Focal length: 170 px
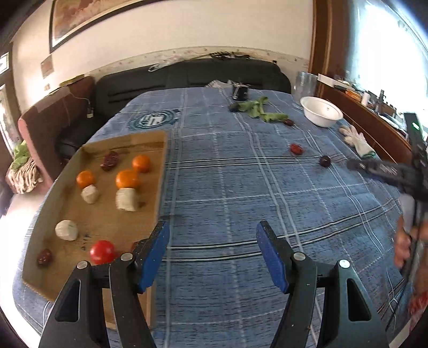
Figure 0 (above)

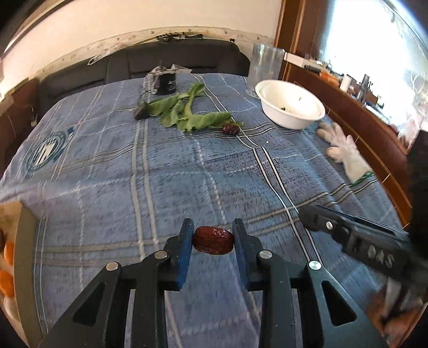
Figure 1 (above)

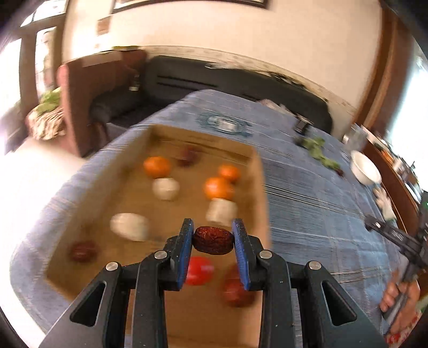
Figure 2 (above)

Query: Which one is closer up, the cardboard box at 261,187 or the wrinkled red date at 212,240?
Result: wrinkled red date
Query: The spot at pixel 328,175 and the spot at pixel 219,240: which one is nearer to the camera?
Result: spot at pixel 219,240
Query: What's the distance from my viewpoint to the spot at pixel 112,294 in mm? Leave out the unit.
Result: 44
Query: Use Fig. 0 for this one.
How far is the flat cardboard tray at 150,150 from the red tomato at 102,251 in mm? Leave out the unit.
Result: 215
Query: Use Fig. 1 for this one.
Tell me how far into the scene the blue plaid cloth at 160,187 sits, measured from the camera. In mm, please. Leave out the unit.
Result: 170
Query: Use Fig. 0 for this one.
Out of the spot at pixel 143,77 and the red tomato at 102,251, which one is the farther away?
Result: spot at pixel 143,77
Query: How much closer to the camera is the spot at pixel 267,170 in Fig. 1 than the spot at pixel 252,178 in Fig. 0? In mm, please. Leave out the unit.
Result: 52
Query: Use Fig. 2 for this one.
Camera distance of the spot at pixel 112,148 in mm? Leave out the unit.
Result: 261
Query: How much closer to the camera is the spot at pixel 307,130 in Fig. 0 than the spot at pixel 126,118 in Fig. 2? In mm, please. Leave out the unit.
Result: 698
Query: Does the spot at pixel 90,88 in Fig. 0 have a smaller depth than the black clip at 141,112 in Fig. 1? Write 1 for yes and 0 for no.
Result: 0
